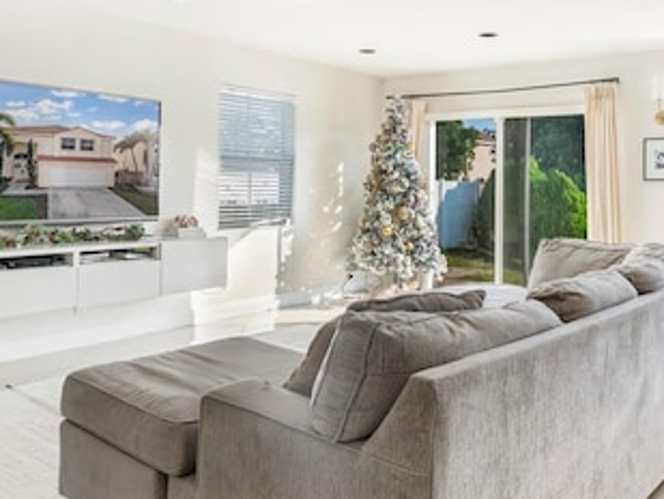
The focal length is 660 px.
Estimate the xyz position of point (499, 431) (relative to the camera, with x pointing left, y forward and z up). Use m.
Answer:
(-0.41, 1.62, -0.44)

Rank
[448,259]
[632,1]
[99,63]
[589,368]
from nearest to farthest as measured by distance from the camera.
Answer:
1. [589,368]
2. [632,1]
3. [99,63]
4. [448,259]

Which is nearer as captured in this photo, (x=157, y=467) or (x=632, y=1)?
(x=157, y=467)

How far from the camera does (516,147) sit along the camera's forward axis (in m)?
6.68

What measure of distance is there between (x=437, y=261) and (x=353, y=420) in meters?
5.33

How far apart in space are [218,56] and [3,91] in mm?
1864

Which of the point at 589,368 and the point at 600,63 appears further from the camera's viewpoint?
the point at 600,63

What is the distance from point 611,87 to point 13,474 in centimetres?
533

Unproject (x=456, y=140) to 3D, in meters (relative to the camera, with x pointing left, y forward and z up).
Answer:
(-1.40, 7.17, 1.22)

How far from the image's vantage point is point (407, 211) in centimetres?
666

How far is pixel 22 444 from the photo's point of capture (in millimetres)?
3345

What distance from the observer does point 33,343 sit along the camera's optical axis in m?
4.96

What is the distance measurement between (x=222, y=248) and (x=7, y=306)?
164 centimetres

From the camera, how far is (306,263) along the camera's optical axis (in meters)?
6.90

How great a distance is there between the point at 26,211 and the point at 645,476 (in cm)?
405

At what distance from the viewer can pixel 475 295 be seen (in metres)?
2.03

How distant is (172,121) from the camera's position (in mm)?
5563

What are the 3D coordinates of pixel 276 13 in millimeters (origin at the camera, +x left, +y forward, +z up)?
(397, 4755, 1725)

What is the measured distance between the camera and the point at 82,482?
252 cm

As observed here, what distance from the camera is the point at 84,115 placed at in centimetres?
489

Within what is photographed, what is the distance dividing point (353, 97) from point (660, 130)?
3.23 metres

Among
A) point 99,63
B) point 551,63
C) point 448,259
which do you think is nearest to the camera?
point 99,63

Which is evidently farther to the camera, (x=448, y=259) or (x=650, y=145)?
(x=448, y=259)
